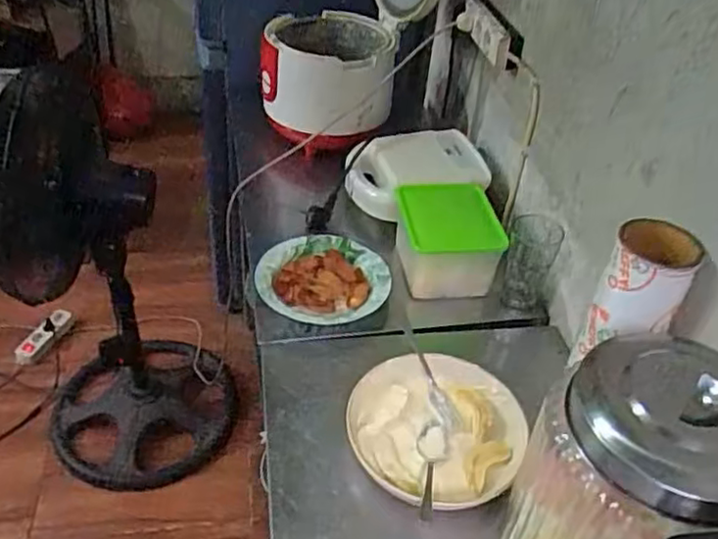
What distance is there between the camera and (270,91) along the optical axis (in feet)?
4.231

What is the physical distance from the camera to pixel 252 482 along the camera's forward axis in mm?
1595

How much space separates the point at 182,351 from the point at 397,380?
1.147 metres

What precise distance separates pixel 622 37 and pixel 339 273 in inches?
20.89

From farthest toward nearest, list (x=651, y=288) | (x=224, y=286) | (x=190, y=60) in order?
(x=190, y=60) > (x=224, y=286) > (x=651, y=288)

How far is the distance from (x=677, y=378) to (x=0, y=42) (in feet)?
7.643

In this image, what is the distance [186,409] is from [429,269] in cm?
96.2

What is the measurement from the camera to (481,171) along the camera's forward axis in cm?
120.9

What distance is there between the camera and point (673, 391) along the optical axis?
0.564 m

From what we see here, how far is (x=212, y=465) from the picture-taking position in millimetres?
1625

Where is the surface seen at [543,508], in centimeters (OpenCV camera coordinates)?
(18.2, 23.5, 65.5)

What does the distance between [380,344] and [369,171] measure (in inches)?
15.18

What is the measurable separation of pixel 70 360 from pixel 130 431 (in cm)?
30.6

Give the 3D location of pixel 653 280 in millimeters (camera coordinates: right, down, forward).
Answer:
(303, 12, 682)

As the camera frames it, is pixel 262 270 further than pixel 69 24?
No

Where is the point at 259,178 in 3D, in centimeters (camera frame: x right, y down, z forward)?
(-21.1, -19.1, 140.0)

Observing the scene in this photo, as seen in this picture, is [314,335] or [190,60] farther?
[190,60]

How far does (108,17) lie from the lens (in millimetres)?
2225

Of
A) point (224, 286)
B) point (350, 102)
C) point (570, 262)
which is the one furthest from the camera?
point (224, 286)

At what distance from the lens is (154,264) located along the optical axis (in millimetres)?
2155

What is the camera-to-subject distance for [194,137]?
2268 millimetres

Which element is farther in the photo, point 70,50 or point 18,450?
point 70,50

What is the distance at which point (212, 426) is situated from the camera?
170.7 centimetres
